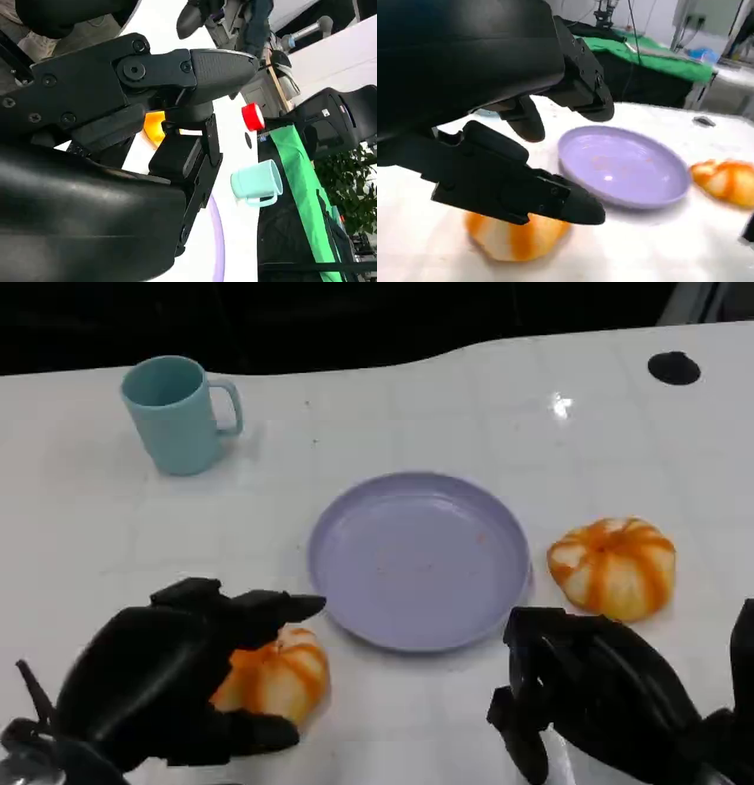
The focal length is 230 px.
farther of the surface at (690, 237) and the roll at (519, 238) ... The surface at (690, 237)
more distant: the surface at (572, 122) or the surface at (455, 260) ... The surface at (572, 122)
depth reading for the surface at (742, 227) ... 30.0 centimetres
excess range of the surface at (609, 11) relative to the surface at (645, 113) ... 64.9 centimetres
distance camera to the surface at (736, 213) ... 32.2 centimetres
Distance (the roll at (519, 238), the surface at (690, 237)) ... 19.9 centimetres
